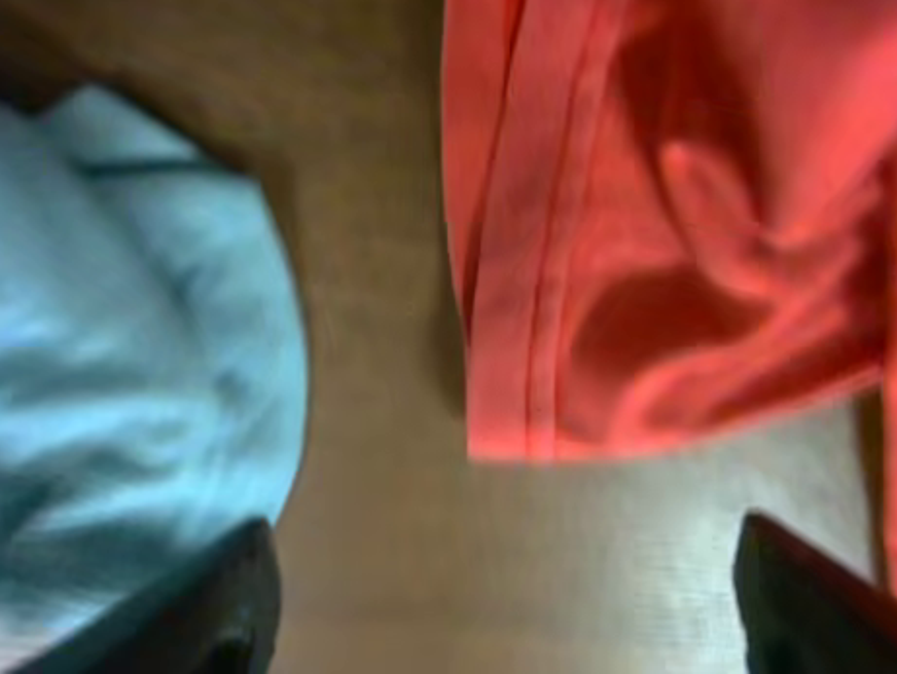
Where should a text box go to avoid covering the red garment at (789,166), right or left? -> Left.
Is there more horizontal room between the red garment at (789,166) and the right edge of the photo than between it and the left edge? -> No.
